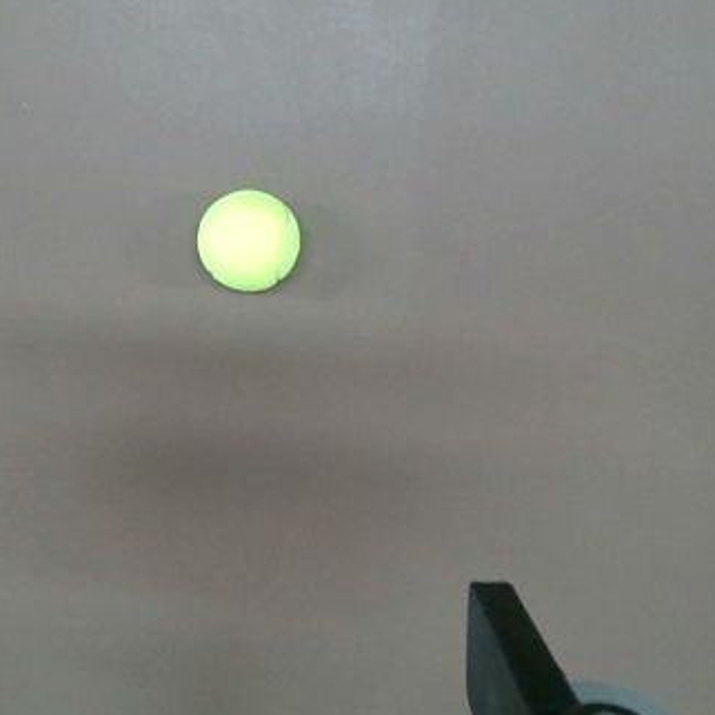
As shown by the wrist cam, the gripper reaches the yellow-green tennis ball in aim by moving up.
